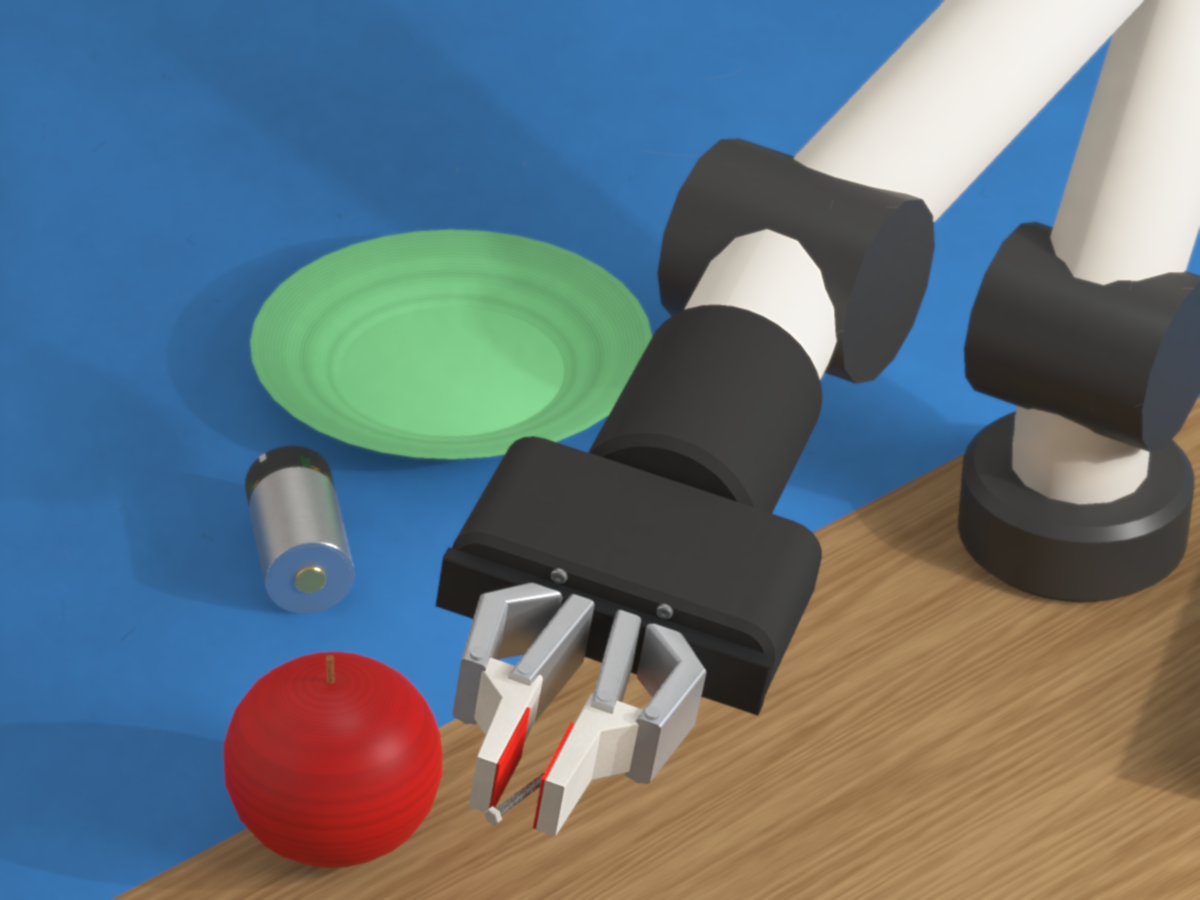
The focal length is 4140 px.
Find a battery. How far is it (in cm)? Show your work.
Position in the image: (299, 530)
Edge pixels: (256, 539), (341, 519)
Span in pixels = sqrt((341 - 256)**2 + (539 - 519)**2) = 87 px
True span ~ 3.2 cm
Distance = focal length * true span / span in pixels = 4140 * 3.2 / 87 = 152.3 cm
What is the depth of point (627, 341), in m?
1.64
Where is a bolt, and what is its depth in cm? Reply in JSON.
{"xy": [496, 812], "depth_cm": 118.9}
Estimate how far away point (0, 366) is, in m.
1.65
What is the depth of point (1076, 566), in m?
1.52
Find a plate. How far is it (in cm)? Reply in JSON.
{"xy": [449, 343], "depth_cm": 165.7}
